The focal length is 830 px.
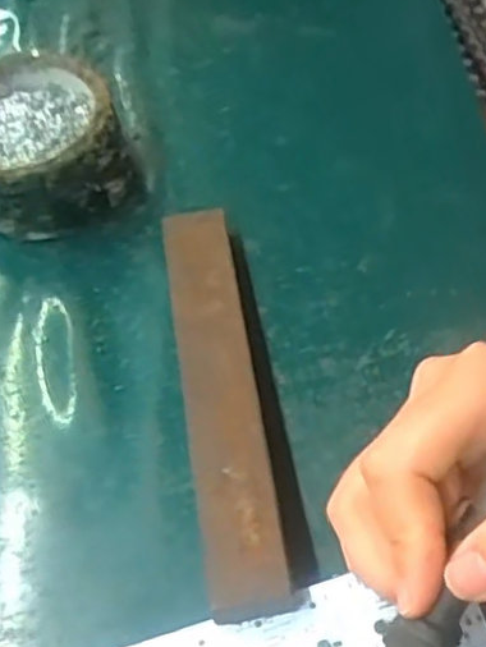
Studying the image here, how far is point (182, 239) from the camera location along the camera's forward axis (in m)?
0.391

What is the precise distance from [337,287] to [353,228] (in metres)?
0.036

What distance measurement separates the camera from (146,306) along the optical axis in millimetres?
389

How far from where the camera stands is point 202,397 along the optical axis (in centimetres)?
33.2

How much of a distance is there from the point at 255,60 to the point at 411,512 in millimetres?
337

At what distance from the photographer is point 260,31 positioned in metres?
0.510

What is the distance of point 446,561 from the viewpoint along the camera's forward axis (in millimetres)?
222

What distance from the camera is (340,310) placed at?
0.379 meters

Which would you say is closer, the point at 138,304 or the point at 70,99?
the point at 138,304

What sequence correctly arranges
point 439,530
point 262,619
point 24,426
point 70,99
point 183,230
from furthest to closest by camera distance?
point 70,99 → point 183,230 → point 24,426 → point 262,619 → point 439,530

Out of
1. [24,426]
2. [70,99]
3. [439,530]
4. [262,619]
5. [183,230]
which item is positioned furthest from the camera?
[70,99]

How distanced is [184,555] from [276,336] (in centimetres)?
10.9

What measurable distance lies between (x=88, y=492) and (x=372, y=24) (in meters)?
0.333

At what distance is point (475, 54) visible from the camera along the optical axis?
98.7 cm

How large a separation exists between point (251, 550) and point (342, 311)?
0.134 metres

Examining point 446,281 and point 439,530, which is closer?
point 439,530

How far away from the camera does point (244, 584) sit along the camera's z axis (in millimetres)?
276

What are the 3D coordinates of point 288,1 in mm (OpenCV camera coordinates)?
(28, -186, 533)

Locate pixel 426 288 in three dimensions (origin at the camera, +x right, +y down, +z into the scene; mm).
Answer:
(84, -15, 382)

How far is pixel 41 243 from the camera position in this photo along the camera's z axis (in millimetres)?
419

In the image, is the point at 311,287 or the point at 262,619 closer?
the point at 262,619

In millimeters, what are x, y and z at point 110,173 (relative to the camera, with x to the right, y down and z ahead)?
(-62, -69, 418)

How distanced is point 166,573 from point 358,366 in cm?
12.2
